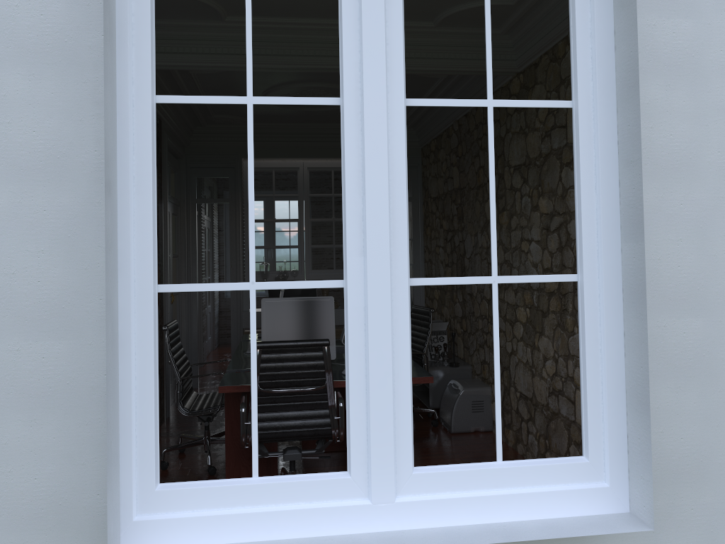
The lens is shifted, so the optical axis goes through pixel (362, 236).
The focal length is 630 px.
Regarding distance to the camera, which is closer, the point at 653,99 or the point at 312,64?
the point at 653,99

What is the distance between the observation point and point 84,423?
1.85m

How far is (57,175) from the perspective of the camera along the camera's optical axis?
187 cm

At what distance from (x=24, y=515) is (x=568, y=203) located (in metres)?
3.13

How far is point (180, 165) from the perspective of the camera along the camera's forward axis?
7.13m

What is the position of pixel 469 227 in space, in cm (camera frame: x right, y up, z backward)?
(98, 8, -575)

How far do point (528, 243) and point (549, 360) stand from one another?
83 cm

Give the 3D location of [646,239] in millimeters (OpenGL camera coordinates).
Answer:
(952, -7, -2104)

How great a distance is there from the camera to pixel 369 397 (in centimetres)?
183

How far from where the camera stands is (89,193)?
188cm

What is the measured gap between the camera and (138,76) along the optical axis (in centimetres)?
179

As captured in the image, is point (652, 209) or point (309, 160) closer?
point (652, 209)

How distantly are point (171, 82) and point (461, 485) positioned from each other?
4496 mm

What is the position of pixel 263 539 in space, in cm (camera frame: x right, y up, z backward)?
(-28, -86, -178)

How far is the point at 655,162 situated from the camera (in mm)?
2116

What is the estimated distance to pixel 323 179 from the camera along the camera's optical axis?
784 centimetres

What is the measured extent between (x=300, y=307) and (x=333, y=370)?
0.47 m

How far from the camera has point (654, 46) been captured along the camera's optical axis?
213cm

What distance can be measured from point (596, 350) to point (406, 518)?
0.77 m

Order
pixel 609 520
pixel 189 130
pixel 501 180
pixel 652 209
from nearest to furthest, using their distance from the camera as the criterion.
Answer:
pixel 609 520 < pixel 652 209 < pixel 501 180 < pixel 189 130

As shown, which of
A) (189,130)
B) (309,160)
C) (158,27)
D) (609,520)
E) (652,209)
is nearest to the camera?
(609,520)

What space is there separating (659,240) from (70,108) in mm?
1929

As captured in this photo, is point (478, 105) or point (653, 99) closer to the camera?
point (478, 105)
